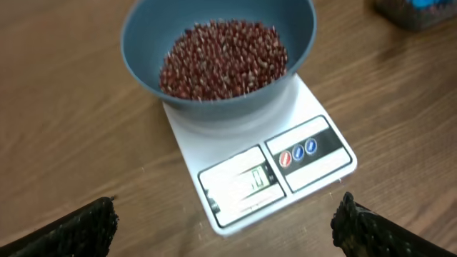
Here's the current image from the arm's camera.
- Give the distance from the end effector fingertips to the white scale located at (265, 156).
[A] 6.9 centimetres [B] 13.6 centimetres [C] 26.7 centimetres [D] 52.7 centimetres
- [B]
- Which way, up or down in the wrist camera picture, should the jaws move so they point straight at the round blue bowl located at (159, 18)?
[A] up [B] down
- [A]
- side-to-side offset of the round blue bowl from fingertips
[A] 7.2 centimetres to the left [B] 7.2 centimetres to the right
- [A]
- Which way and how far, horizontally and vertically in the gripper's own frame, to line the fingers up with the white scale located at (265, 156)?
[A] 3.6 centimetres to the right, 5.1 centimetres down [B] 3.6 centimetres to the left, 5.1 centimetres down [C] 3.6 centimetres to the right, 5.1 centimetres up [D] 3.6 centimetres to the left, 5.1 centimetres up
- [A]
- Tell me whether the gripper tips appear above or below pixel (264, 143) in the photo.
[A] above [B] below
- [B]
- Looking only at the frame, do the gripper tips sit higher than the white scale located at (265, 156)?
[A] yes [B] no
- [B]
